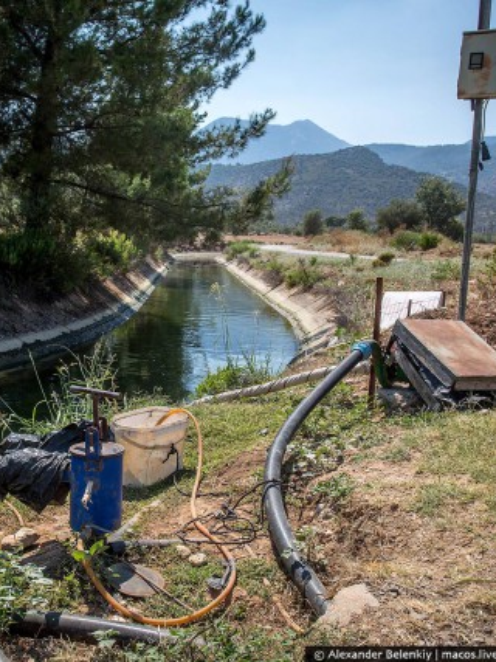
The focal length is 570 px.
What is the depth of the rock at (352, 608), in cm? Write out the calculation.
Endpoints: (316, 624), (372, 593)
Physical size ≈ 28.7 cm
Apparent size = sqrt((372 - 316)^2 + (624 - 593)^2) = 64 px
Distance from the camera = focal length * physical size / apparent size = 570 * 28.7 / 64 = 255.6 cm
